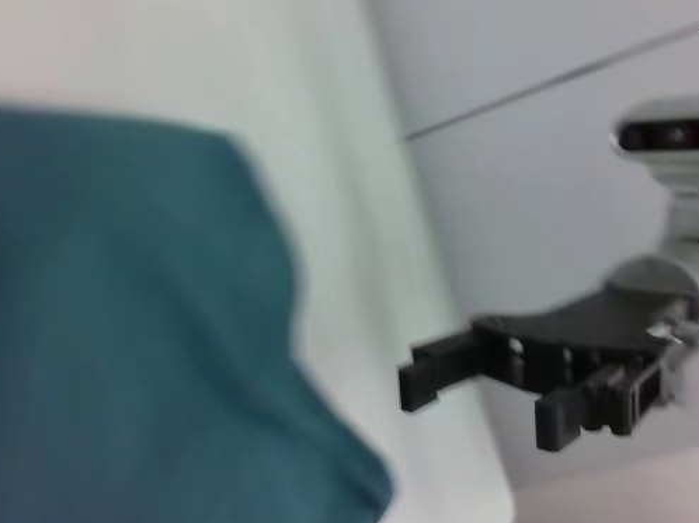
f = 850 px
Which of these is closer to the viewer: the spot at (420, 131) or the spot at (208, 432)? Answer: The spot at (208, 432) is closer to the camera.
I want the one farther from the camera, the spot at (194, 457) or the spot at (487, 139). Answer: My answer is the spot at (487, 139).
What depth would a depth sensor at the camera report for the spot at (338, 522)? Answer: It's roughly 16.9 inches from the lens.
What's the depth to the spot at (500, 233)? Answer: That's 34.7 inches.
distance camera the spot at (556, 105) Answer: That's 33.7 inches.
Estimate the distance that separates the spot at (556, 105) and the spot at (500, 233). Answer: I get 5.4 inches.
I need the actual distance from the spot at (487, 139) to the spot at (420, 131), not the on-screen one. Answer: Roughly 2.8 inches in a straight line.
